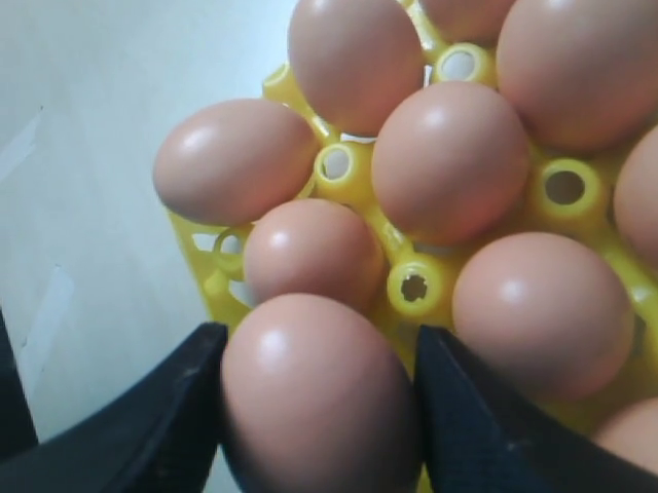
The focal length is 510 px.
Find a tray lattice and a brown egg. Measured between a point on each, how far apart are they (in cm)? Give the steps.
Tray lattice: pixel (416, 287), depth ≈ 14.7 cm
Brown egg: pixel (318, 400), depth ≈ 9.1 cm
Difference across the image ≈ 3.1 cm
Depth difference = 14.7 - 9.1 = 5.6 cm
Straight-line distance = √(difference across the image² + depth difference²) = √(3.1² + 5.6²) = 6.4 cm
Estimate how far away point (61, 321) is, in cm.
27.2
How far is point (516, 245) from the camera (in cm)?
12.1
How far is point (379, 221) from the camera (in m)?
0.16
